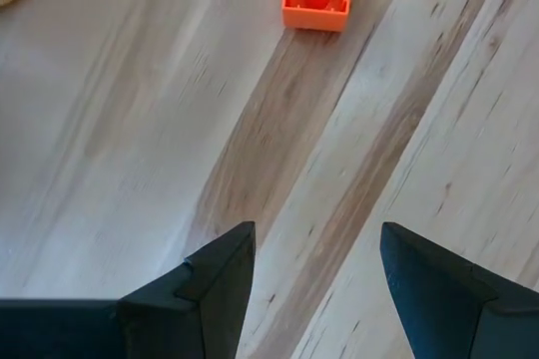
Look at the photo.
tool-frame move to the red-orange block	0.2 cm left / 7.8 cm up / 8.2 cm forward
